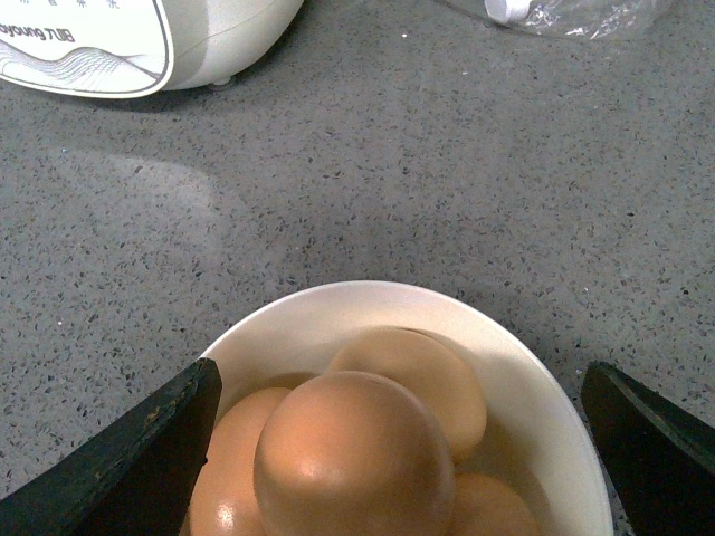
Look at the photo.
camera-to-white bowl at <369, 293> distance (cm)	13.8
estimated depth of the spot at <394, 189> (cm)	22.2
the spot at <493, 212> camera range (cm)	21.2
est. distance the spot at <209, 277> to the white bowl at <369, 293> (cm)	9.4
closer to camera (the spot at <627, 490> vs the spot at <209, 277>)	spot at <627, 490>
